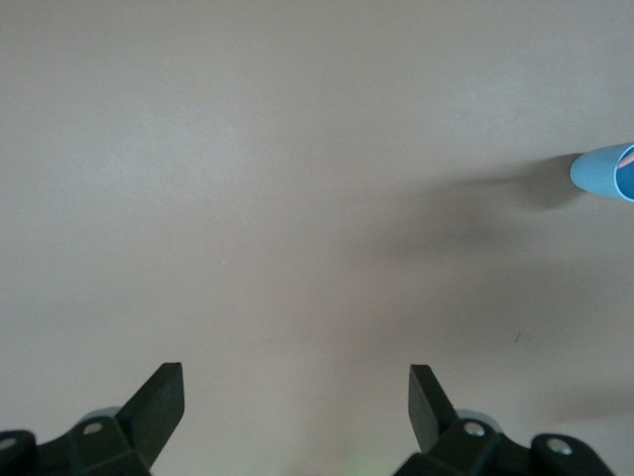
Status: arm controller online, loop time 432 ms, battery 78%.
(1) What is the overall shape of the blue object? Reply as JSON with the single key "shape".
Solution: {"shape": "rounded, cup-like"}
(2) what is distance of the cup at (x=604, y=172) to the camera
No need to be exact.
Solution: 50 cm.
(3) Let me know the depth of pixel (x=154, y=283). No need to be exact.
Solution: 60 cm.
(4) what is distance between pixel (x=447, y=106) and the cup at (x=604, y=172)
No need to be exact.
Solution: 23 cm.
(5) Can you tell me which is farther away, pixel (x=447, y=106) or pixel (x=308, y=456)?
Solution: Pixel (x=308, y=456).
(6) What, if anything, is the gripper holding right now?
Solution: Nothing, it is empty
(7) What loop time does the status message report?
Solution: The reported loop time is 432 ms.
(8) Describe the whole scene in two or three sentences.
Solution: Two black gripper fingers reach in from the bottom of the view over a plain, pale grey surface. A light blue cup-like object is partly visible at the right edge, with a soft shadow stretching to its left. The rest of the surface is mostly bare.
